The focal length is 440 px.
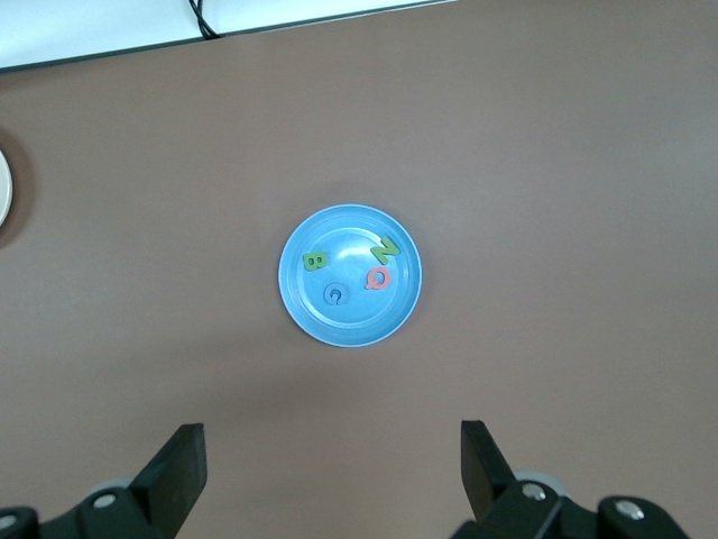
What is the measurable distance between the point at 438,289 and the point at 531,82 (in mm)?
330

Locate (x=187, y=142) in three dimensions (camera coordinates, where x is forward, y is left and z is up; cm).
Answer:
(61.8, 24.9, 18.5)

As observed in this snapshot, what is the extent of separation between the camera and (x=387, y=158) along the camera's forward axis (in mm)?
625

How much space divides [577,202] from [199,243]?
21.71 inches

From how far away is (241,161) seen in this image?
0.620 meters

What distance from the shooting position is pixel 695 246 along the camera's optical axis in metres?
0.635

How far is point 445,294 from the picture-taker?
629 millimetres

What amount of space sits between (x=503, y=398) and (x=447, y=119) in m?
0.413

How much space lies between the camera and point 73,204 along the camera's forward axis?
0.615 m

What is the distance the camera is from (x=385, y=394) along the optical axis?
628 mm

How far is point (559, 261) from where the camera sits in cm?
63.2

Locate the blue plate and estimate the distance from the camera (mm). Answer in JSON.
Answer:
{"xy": [337, 326], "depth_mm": 615}

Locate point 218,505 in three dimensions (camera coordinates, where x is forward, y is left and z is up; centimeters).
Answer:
(62.1, 20.7, -33.8)

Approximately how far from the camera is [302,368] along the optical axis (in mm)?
625

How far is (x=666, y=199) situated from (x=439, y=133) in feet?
1.151
